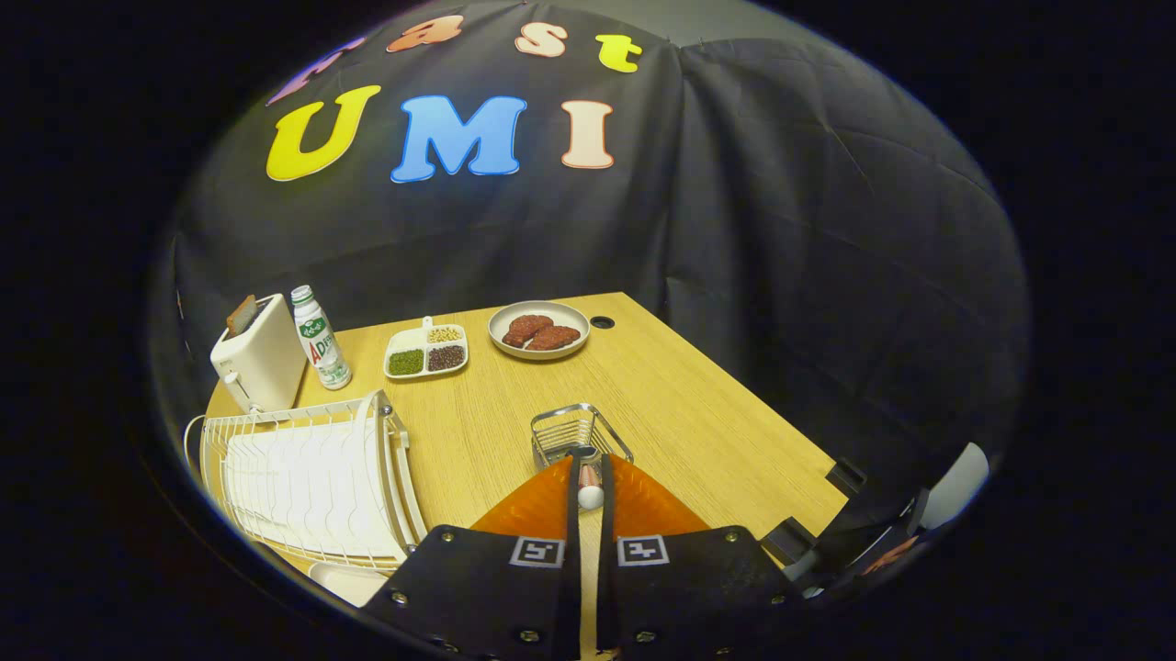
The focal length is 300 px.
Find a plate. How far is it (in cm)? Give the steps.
Location: (565, 315)
Endpoints: (489, 330), (589, 330)
Size in the image = 589 - 489 = 100 px
Actual size ~ 20.2 cm
Depth = focal length * actual size / size in the image = 300 * 20.2 / 100 = 60.6 cm
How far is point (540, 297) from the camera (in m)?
0.908
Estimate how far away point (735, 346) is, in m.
0.905
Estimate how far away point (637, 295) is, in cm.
107.6
